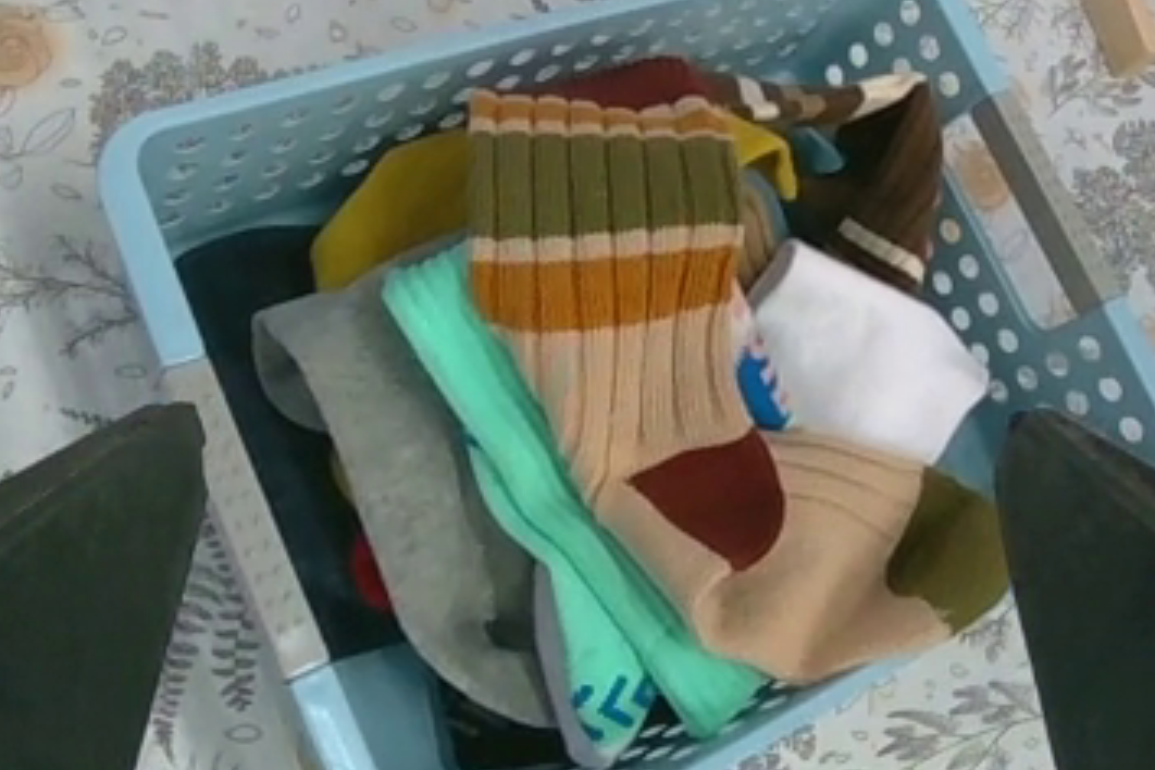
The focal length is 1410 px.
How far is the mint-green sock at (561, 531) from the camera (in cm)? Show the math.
Actual size ≈ 14.4 cm
Edge pixels: (386, 286), (706, 735)
Size in the image = √((706 - 386)² + (735 - 286)²) = 551 px
Distance from the camera = focal length × actual size / size in the image = 1410 × 14.4 / 551 = 36.8 cm
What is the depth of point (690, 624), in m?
0.354
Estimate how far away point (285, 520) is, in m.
0.378
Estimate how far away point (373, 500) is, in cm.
36.7
